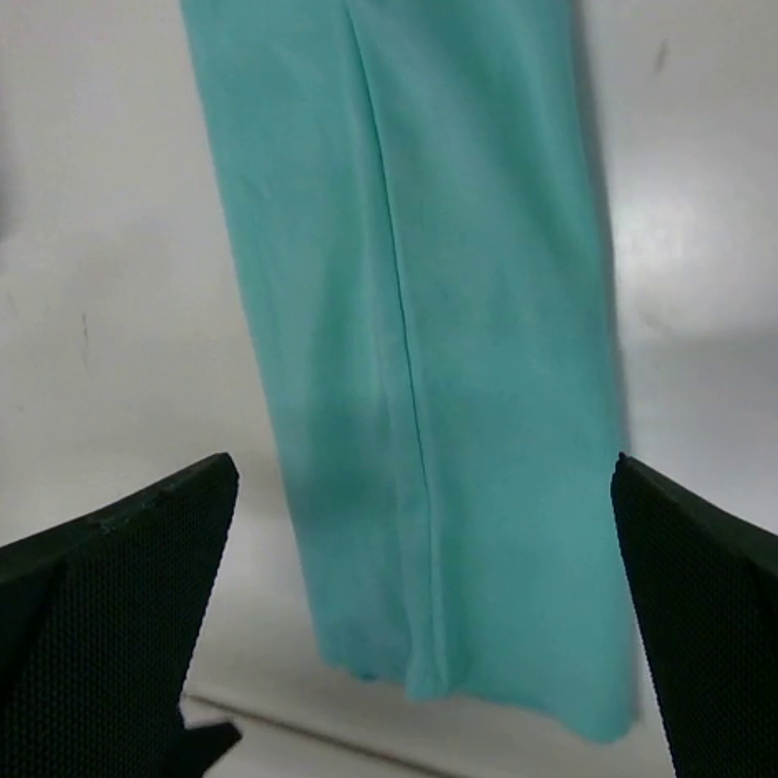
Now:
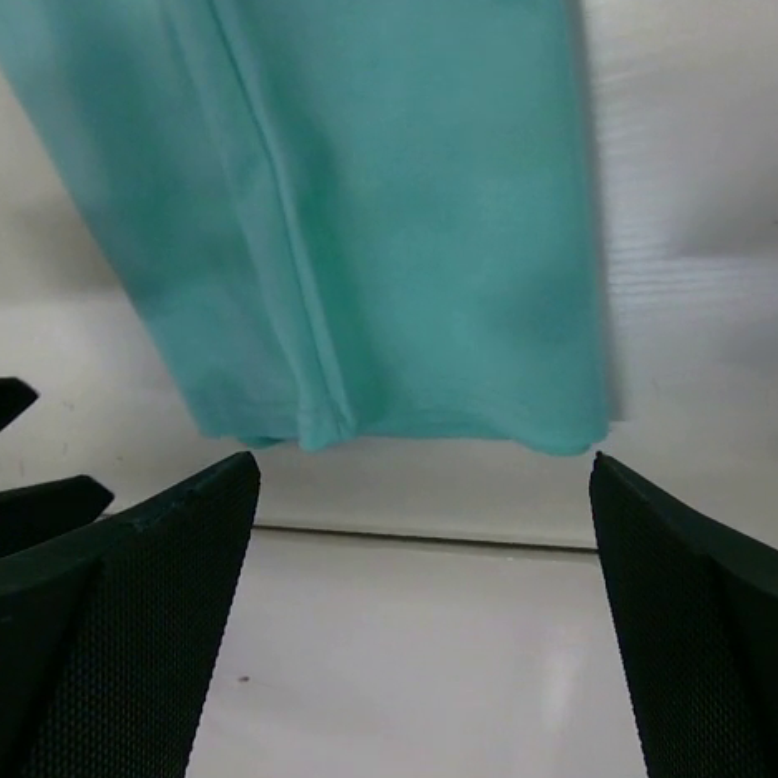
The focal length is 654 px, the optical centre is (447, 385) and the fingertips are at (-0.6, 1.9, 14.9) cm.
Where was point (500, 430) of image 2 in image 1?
[548, 709]
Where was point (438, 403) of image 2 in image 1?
[506, 681]
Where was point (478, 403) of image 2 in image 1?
[535, 687]
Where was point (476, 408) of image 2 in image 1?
[533, 690]
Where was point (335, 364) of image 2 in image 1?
[445, 642]
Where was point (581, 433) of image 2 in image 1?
[607, 727]
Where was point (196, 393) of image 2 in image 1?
[326, 628]
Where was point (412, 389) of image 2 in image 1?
[490, 666]
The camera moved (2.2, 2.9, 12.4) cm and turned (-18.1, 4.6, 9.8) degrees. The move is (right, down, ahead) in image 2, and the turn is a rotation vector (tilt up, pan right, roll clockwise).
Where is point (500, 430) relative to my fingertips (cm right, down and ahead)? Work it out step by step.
Match in image 1: (548, 709)
Lens distortion: small, but the shift is too small to rely on once the turn is undone
Depth ≈ 23.2 cm
Right of the camera = (x - centre x) × depth / focal length = (500 - 447) × 23.2 / 654 = 1.9 cm
Down from the camera = (y - centre y) × depth / focal length = (430 - 385) × 23.2 / 654 = 1.6 cm
Offset = (right, down, depth) - fingertips = (1.9, 1.6, 23.2) - (-0.6, 1.9, 14.9) = (2.5, -0.3, 8.3) cm
Between the fingers? no
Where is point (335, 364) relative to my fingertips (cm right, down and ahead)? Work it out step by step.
Match in image 1: (445, 642)
Lens distortion: small
Corrected for the turn = (445, 642) rotated by (18.1, -4.6, -9.8) degrees = (418, 426)
Shift in x = 418 - 335 = 83 px
Pixels from centre = 418 - 447 = -29 px
Depth = (focal length × move right - pixels from centre × move ahead) / shift = (654 × 2.2 - (-29) × 12.4) / 83 = (1438.8 - (-359.6)) / 83 = 1798.4 / 83 = 21.7 cm
Right of the camera = (x - centre x) × depth / focal length = (335 - 447) × 21.7 / 654 = -3.7 cm
Down from the camera = (y - centre y) × depth / focal length = (364 - 385) × 21.7 / 654 = -0.7 cm
Offset = (right, down, depth) - fingertips = (-3.7, -0.7, 21.7) - (-0.6, 1.9, 14.9) = (-3.1, -2.6, 6.8) cm
Between the fingers? no
